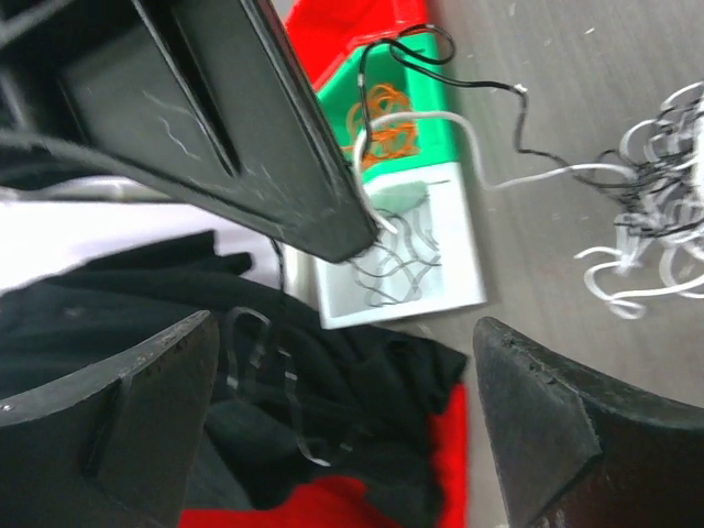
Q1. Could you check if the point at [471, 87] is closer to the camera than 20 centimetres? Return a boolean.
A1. false

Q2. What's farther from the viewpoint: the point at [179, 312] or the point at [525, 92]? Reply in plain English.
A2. That's the point at [179, 312].

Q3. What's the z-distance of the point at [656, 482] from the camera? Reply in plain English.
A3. The depth is 6.0 centimetres.

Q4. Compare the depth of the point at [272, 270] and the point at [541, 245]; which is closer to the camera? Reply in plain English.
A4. The closer one is the point at [541, 245].

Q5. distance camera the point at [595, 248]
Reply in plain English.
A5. It's 32.5 centimetres away.

